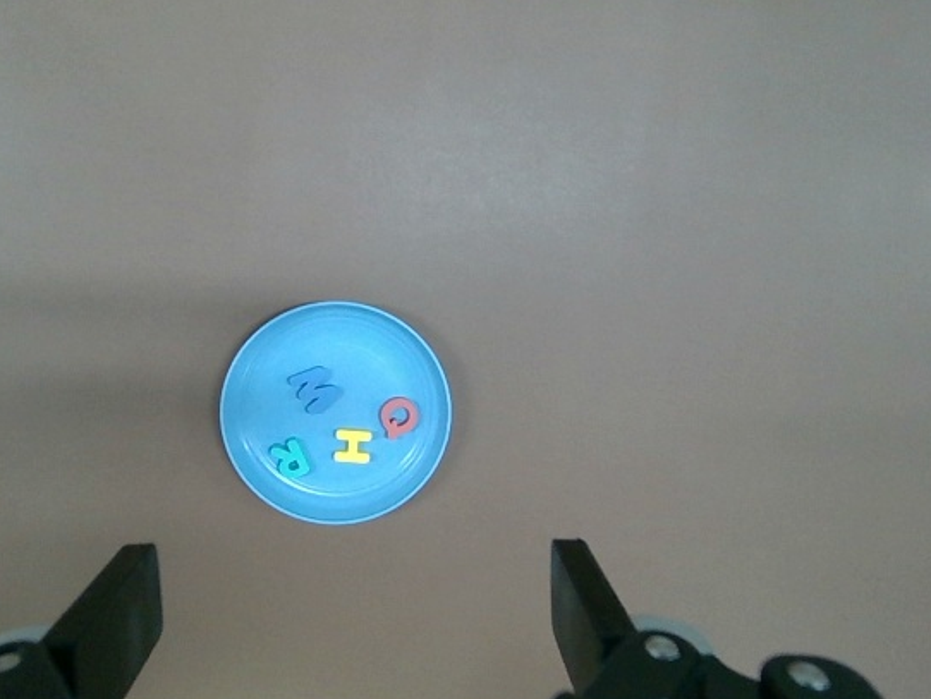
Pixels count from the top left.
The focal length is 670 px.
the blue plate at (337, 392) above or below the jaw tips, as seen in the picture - Above.
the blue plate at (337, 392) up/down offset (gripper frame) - 63 mm down.
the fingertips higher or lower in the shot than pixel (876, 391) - Lower.
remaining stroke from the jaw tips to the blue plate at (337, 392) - 417 mm.
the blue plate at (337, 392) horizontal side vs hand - Left.
